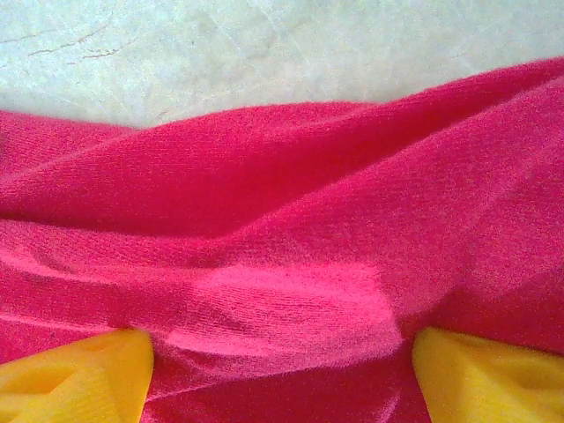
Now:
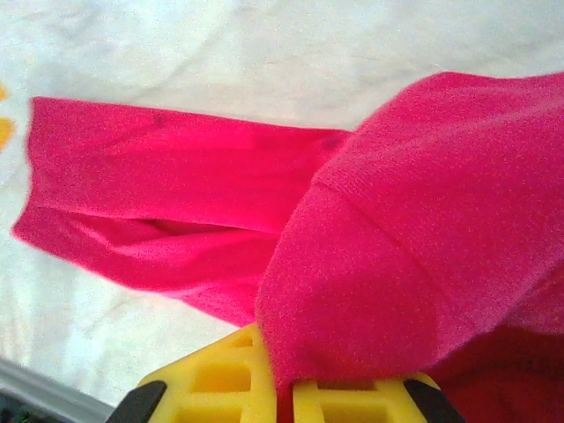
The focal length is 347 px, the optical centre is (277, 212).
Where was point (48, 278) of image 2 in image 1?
out of view
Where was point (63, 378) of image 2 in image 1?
out of view
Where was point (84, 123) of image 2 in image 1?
out of view
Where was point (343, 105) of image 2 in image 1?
[260, 72]
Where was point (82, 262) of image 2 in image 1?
out of view
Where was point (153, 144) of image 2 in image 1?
out of view
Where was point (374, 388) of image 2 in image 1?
on the gripper
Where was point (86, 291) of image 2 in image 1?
out of view
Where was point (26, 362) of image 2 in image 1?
out of view
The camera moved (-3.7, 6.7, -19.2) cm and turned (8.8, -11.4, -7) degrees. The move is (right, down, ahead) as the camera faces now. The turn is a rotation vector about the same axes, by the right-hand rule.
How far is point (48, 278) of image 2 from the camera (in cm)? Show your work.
Same point in image 1: out of view, so can't triangulate
Depth ≈ 44.9 cm
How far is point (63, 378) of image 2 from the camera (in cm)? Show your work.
Same point in image 1: out of view, so can't triangulate
Depth ≈ 43.9 cm
